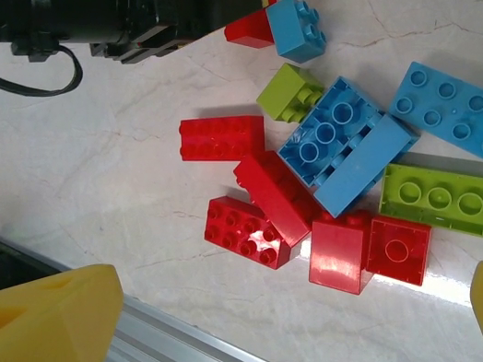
**If this shot were printed on clear film and looked at from the front, would the lime green brick @ (452, 201) appear on the right or left of the light blue brick @ (359, 166)?**
right

**Reading across the image the way English is read, which one comes earlier, the light blue brick @ (359, 166) or the lime green brick @ (452, 201)?**
the light blue brick

